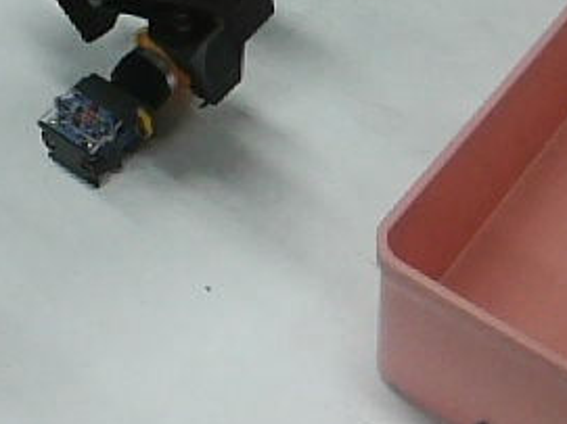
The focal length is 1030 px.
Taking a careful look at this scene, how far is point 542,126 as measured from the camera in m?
0.48

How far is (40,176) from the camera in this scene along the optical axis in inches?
19.19

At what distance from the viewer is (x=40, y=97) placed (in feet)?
1.69

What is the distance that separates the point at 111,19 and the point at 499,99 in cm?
18.7

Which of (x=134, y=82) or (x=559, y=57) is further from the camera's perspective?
(x=134, y=82)

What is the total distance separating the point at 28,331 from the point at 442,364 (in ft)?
0.59

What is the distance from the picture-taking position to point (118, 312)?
1.471 ft

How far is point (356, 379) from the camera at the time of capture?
0.43 m

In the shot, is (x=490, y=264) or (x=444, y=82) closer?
(x=490, y=264)

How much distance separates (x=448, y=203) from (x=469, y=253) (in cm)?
6.8

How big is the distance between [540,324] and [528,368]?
0.358ft

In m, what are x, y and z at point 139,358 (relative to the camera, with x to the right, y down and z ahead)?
(-0.062, 0.063, 0.436)

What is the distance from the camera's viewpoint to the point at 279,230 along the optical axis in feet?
1.56

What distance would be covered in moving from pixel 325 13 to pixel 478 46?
3.21 inches

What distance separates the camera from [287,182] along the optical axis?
19.40 inches

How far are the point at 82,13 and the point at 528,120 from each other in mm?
203

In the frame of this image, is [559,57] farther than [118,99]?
No

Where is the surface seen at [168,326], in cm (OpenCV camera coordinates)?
(-5.0, 5.0, 44.5)

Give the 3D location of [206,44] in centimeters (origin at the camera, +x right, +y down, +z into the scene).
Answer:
(-3.2, -7.0, 43.2)

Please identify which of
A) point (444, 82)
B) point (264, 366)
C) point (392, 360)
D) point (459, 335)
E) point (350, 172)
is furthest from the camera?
point (444, 82)

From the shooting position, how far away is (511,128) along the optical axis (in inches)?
16.95

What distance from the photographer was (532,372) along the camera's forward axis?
1.130ft

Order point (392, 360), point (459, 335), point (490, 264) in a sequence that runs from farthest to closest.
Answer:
point (490, 264)
point (392, 360)
point (459, 335)
